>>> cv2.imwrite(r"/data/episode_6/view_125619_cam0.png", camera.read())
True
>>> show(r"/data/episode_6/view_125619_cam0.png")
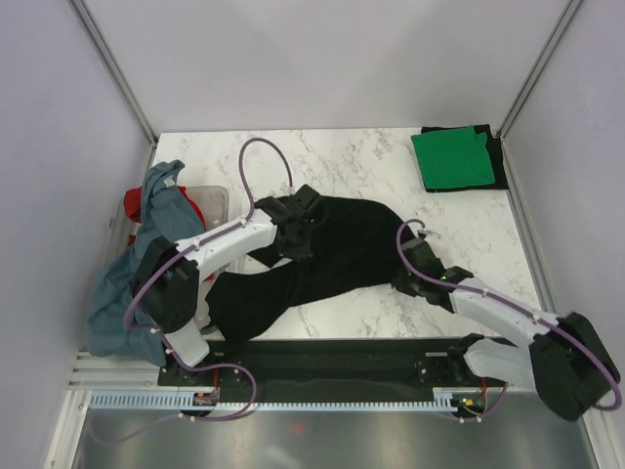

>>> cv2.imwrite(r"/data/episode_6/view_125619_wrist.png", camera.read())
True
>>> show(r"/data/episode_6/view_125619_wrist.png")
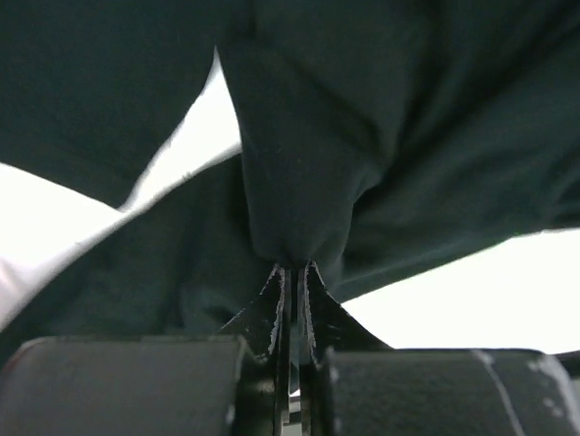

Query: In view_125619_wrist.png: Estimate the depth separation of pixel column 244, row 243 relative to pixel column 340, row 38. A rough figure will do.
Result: ~5 centimetres
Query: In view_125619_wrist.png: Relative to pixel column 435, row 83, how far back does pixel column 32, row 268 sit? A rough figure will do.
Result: ~5 centimetres
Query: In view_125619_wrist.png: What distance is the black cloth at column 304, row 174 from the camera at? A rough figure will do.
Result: ~18 centimetres
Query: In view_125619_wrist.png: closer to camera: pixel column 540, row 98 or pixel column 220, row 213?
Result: pixel column 540, row 98
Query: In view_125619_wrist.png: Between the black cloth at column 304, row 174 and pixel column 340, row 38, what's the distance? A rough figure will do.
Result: ~6 centimetres
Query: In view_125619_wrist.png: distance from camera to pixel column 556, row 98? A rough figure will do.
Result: ~17 centimetres
